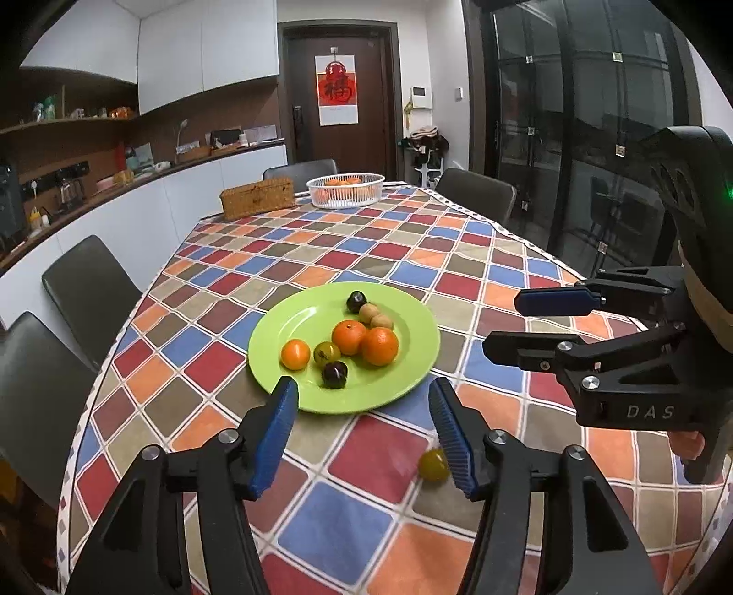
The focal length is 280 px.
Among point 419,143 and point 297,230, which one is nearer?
point 297,230

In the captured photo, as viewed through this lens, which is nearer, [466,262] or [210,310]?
[210,310]

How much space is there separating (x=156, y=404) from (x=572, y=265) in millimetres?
1730

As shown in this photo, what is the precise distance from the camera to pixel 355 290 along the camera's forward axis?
397 mm

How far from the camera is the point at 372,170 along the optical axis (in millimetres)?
2296

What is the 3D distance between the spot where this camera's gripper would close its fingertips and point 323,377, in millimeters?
142

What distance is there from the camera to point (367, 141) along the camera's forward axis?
83.96 inches

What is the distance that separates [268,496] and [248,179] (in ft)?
6.325

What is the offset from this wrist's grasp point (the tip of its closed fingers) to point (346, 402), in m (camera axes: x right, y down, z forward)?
(-0.015, 0.047, 0.114)

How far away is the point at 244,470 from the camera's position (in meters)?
0.067

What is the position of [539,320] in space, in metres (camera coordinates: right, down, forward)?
(0.250, 0.013, 0.345)

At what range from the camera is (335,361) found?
0.902ft

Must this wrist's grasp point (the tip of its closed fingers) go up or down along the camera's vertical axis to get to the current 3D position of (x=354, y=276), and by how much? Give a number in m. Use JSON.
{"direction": "up", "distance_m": 0.091}

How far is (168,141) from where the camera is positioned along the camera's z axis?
57.04 inches

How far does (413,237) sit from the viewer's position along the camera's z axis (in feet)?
1.959

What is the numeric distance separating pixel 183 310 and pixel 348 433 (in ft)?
1.206

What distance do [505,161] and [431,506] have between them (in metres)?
2.028

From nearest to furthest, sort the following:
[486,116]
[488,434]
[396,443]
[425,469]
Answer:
[488,434]
[425,469]
[396,443]
[486,116]

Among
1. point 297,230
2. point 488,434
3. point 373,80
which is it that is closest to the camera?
point 488,434

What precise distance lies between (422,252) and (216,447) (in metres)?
0.512

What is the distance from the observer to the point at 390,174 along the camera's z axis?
228.5 centimetres

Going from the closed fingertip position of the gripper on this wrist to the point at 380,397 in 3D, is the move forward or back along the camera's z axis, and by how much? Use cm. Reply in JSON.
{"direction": "forward", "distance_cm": 11.6}

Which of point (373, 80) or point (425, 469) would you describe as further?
point (373, 80)

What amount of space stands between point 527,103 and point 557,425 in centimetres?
182.5

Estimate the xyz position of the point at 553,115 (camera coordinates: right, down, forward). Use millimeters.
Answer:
(1035, -1067, 989)

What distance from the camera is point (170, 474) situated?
59mm

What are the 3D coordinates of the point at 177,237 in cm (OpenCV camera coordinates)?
(-132.6, -52.8, 165.0)
